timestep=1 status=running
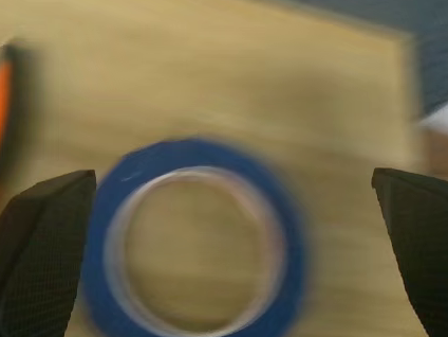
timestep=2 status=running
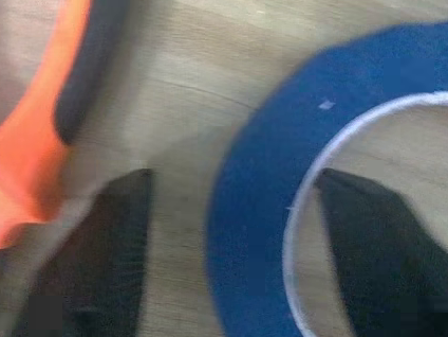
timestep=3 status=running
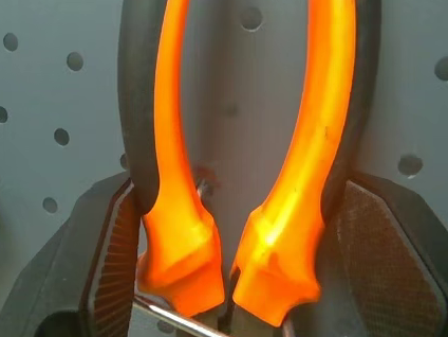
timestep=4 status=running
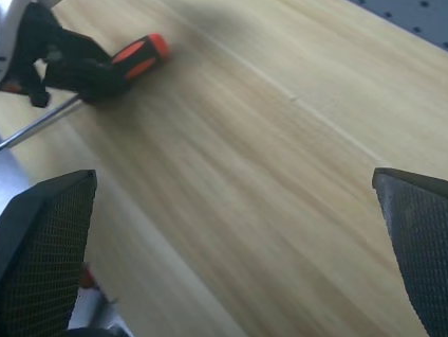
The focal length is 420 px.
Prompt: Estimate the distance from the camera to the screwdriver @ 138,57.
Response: 334mm

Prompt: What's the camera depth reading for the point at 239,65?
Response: 340mm

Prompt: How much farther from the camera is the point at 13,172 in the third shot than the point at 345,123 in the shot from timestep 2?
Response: 33mm

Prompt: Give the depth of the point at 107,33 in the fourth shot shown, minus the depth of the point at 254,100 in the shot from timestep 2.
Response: 286mm

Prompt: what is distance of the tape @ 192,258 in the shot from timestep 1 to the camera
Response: 199mm

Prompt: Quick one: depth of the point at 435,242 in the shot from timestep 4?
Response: 82mm

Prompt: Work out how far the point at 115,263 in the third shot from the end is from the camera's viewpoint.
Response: 68mm

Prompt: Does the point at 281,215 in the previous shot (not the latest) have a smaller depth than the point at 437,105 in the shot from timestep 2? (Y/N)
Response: Y

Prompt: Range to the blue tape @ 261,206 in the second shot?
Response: 99mm

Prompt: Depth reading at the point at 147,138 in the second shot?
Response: 99mm

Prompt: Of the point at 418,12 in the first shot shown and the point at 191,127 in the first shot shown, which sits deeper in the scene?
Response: The point at 418,12 in the first shot shown

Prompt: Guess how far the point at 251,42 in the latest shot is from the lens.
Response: 347mm

